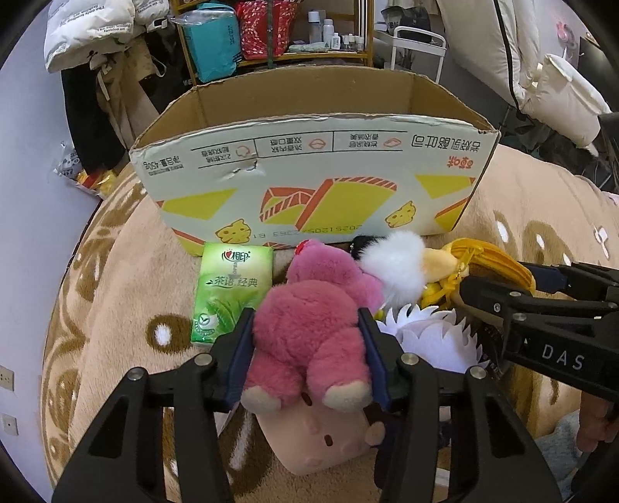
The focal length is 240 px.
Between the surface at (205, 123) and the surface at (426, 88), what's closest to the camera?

the surface at (426, 88)

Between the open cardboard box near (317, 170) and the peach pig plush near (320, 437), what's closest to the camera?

the peach pig plush

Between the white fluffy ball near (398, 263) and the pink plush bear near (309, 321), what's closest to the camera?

the pink plush bear

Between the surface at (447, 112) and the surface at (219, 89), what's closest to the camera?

the surface at (447, 112)

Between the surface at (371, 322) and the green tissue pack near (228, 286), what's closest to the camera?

the surface at (371, 322)

